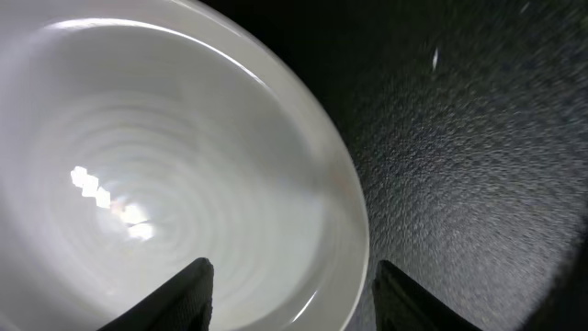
[request] Taking the surface at (532,34) as the closer one, how much farther is the surface at (118,229)?
(A) 2.9 cm
(B) 5.4 cm
(C) 9.9 cm
(D) 1.6 cm
[reply] (B)
[request] From where this photo was taken, how far away is the surface at (168,285)?
(A) 14.6 cm
(B) 7.3 cm
[reply] (B)
[request] I want to know how far the surface at (102,255) is from the camera.
(A) 15.7 cm
(B) 26.3 cm
[reply] (A)
[request] between the surface at (425,91) and the surface at (81,150) which is further from camera
(A) the surface at (81,150)
(B) the surface at (425,91)
[reply] (A)
[request] If I'm looking through this camera, how far away is the surface at (288,85)?
(A) 7.7 cm
(B) 16.3 cm
(C) 11.2 cm
(D) 23.7 cm
[reply] (C)
